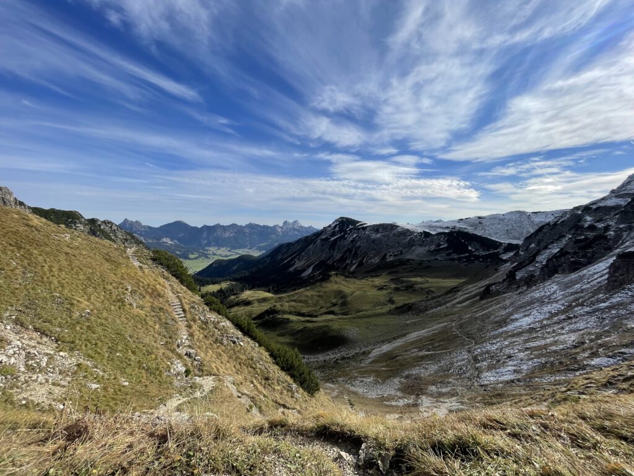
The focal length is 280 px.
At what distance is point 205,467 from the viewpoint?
5.43 metres

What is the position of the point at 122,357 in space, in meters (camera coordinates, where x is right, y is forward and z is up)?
(-15.37, 22.56, -9.49)

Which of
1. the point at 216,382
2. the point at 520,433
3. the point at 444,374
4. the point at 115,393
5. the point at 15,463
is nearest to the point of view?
the point at 15,463

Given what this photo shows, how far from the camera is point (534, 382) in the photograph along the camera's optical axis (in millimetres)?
41625

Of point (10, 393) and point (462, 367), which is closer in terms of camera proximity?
point (10, 393)

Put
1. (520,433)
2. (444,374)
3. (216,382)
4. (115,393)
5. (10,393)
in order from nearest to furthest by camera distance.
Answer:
(520,433) → (10,393) → (115,393) → (216,382) → (444,374)

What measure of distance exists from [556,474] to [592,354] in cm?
5565

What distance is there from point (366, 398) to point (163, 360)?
39347mm

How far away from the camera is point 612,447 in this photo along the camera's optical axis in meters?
5.41

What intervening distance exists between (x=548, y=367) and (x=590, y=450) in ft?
174

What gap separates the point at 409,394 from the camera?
166 ft

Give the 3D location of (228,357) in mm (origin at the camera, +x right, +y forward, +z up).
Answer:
(-10299, 33031, -13815)

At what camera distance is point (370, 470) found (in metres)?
6.77

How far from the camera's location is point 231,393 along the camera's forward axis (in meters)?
25.6

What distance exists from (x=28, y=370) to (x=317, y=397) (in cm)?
3289

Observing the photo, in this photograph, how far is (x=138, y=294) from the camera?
3247 centimetres

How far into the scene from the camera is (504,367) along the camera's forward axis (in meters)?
50.3

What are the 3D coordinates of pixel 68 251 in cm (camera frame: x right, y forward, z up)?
(-2771, 3177, -148)

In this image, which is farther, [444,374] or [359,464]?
[444,374]

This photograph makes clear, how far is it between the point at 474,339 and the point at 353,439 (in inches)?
2777

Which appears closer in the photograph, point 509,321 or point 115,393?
point 115,393

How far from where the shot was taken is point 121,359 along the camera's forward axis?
22328mm

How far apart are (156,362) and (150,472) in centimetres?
2319
